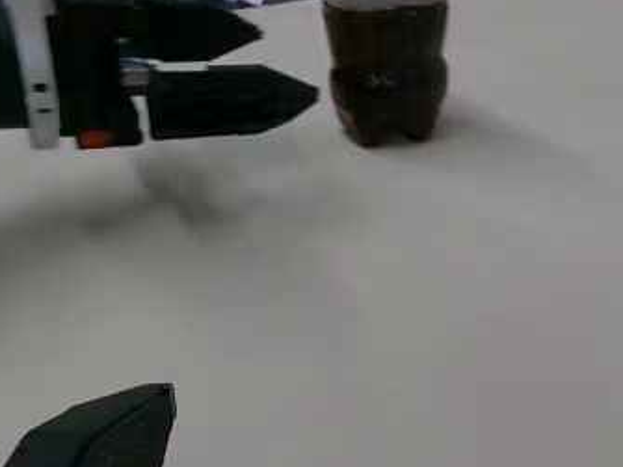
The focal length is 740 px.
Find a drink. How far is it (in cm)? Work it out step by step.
Location: (384, 30)
Endpoints: (334, 71), (445, 61)
Size in the image = √((445 - 334)² + (71 - 61)²) = 111 px
Actual size ≈ 5.5 cm
Distance = focal length · actual size / size in the image = 740 · 5.5 / 111 = 36.7 cm
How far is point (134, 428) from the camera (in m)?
0.087
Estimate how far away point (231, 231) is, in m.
0.309
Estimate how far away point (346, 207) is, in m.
0.319
